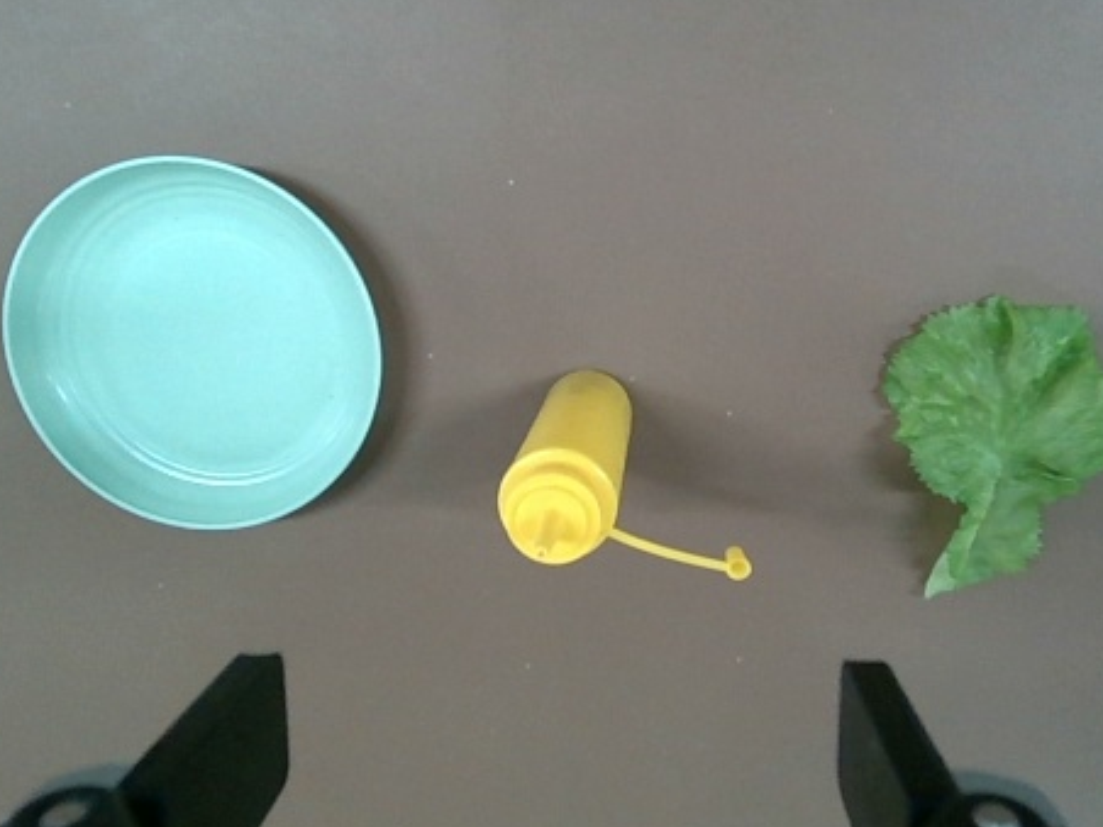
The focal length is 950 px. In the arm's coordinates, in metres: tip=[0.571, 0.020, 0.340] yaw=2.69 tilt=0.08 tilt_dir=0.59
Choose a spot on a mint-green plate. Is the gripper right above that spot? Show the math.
Mint-green plate: at (191, 323)
Spot straight below the gripper: (633, 329)
Error right in the image ≈ -0.236 m
Error up in the image ≈ 0.006 m
Image right, in the arm's axes = (cos(yaw), sin(yaw)) = (cos(2.69), sin(2.69)) = (-0.900, 0.436)
Image up, in the arm's axes = (-sin(yaw), cos(yaw)) = (-0.436, -0.900)
Move = error right * image right + error up * image up = -0.236 * (-0.900, 0.436) + 0.006 * (-0.436, -0.900) = (0.210, -0.108) m
Target = tip + move = (0.571, 0.020) + (0.210, -0.108) = (0.781, -0.088) m
Length of the move = sqrt(0.210^2 + (-0.108)^2) = 0.236 m
Lined up (within 0.02 m)? 0.236 >= 0.02, so no
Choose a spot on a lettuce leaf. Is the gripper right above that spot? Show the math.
Lettuce leaf: at (999, 389)
Spot straight below the gripper: (633, 329)
Error right in the image ≈ 0.190 m
Error up in the image ≈ -0.029 m
Image right, in the arm's axes = (cos(yaw), sin(yaw)) = (cos(2.69), sin(2.69)) = (-0.900, 0.436)
Image up, in the arm's axes = (-sin(yaw), cos(yaw)) = (-0.436, -0.900)
Move = error right * image right + error up * image up = 0.190 * (-0.900, 0.436) + (-0.029) * (-0.436, -0.900) = (-0.158, 0.109) m
Target = tip + move = (0.571, 0.020) + (-0.158, 0.109) = (0.413, 0.129) m
Length of the move = sqrt((-0.158)^2 + 0.109^2) = 0.192 m
Lined up (within 0.02 m)? 0.192 >= 0.02, so no
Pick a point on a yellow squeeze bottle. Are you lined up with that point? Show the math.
Yellow squeeze bottle: at (560, 498)
Spot straight below the gripper: (633, 329)
Error right in the image ≈ -0.024 m
Error up in the image ≈ -0.038 m
Image right, in the arm's axes = (cos(yaw), sin(yaw)) = (cos(2.69), sin(2.69)) = (-0.900, 0.436)
Image up, in the arm's axes = (-sin(yaw), cos(yaw)) = (-0.436, -0.900)
Move = error right * image right + error up * image up = -0.024 * (-0.900, 0.436) + (-0.038) * (-0.436, -0.900) = (0.038, 0.024) m
Target = tip + move = (0.571, 0.020) + (0.038, 0.024) = (0.609, 0.044) m
Length of the move = sqrt(0.038^2 + 0.024^2) = 0.045 m
Lined up (within 0.02 m)? 0.045 >= 0.02, so no
